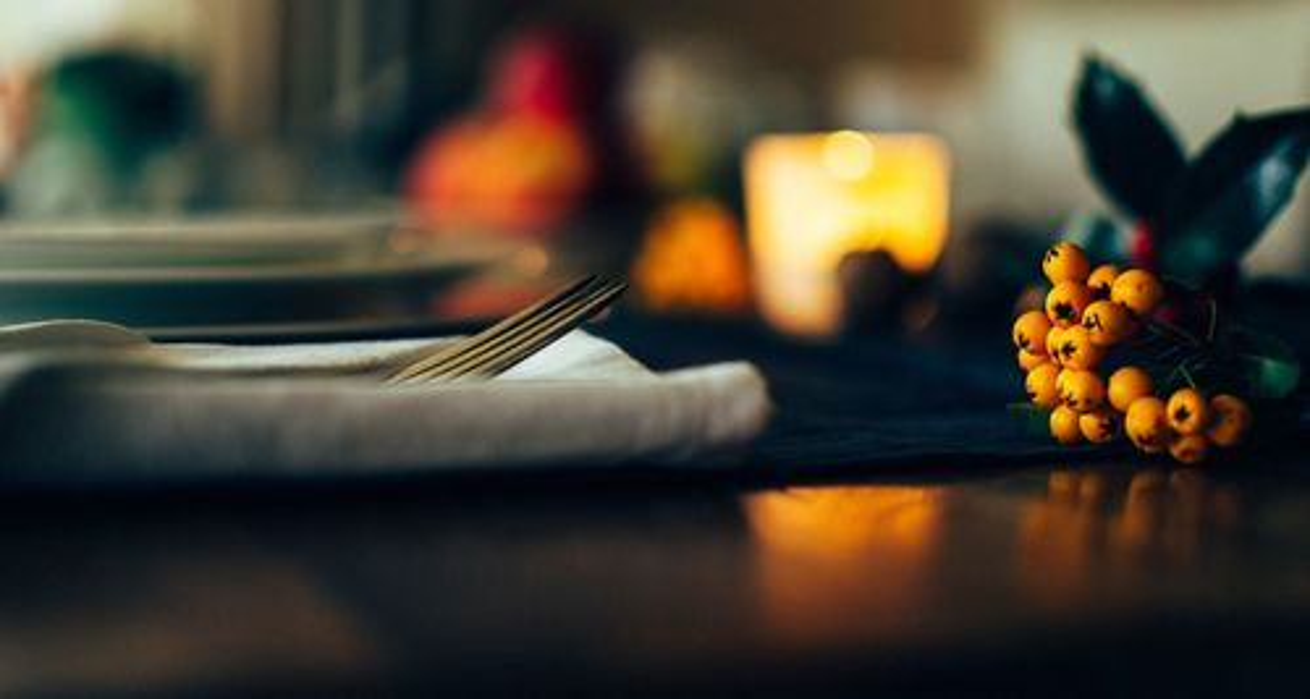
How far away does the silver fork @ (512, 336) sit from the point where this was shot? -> Roughly 642 millimetres
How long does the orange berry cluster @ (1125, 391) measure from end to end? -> Roughly 66 millimetres
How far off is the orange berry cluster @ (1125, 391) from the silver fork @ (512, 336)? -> Roughly 158 millimetres
